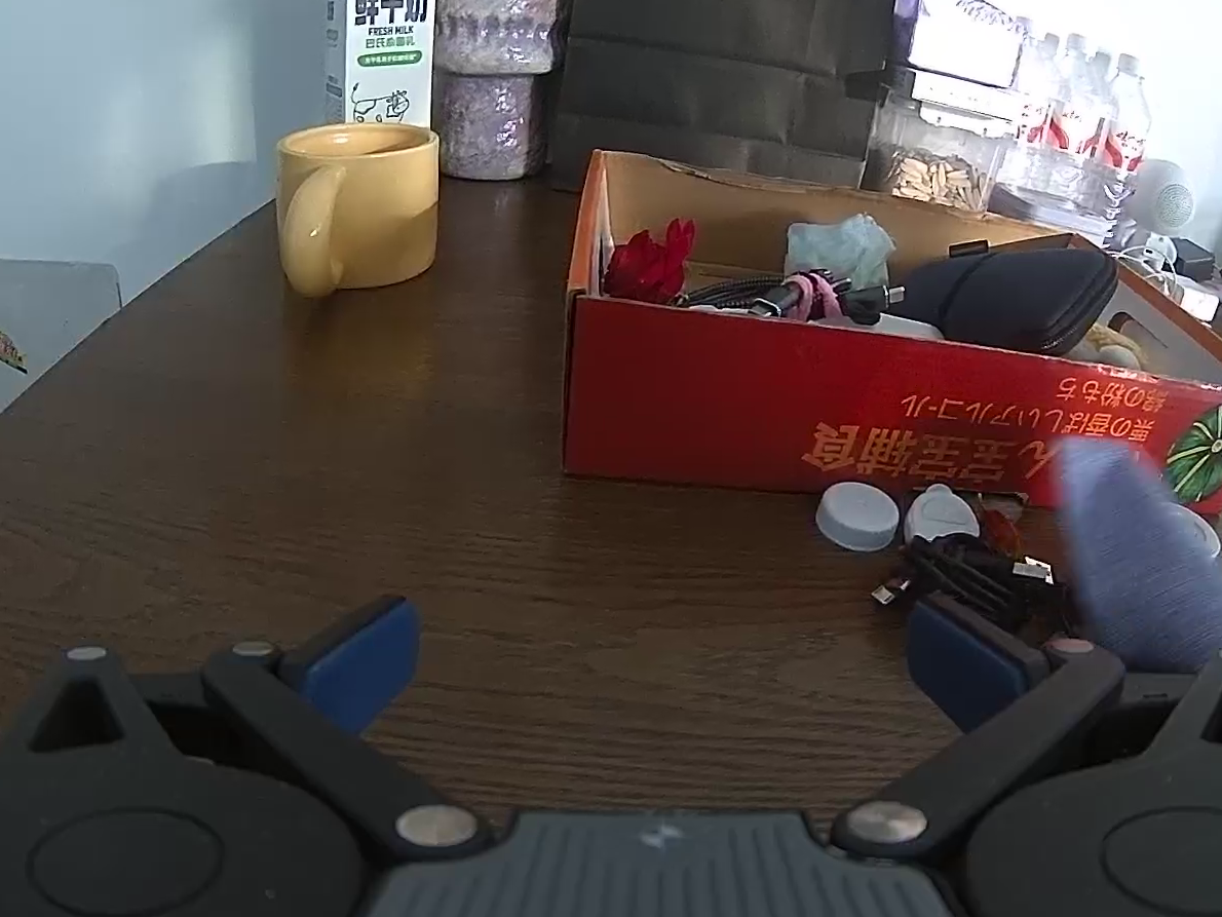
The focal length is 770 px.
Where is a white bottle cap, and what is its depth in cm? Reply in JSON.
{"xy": [860, 518], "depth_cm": 26.6}
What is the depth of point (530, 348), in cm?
36.4
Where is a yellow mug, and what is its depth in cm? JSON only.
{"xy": [357, 202], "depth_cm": 37.1}
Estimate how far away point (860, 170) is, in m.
0.60
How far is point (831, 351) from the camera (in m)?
0.25
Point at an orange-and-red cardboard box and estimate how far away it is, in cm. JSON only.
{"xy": [671, 392], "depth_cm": 25.9}
